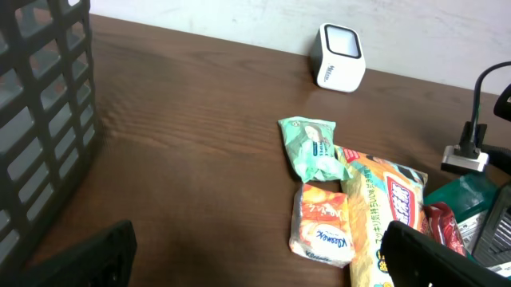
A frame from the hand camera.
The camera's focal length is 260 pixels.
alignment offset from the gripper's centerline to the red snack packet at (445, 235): Right by 19.3 centimeters, then down by 12.6 centimeters.
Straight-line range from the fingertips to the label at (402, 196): 24.5 centimeters.
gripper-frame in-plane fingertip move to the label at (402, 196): Right by 15.8 centimeters, then down by 10.2 centimeters.
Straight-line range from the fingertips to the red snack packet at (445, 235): 26.1 centimeters.
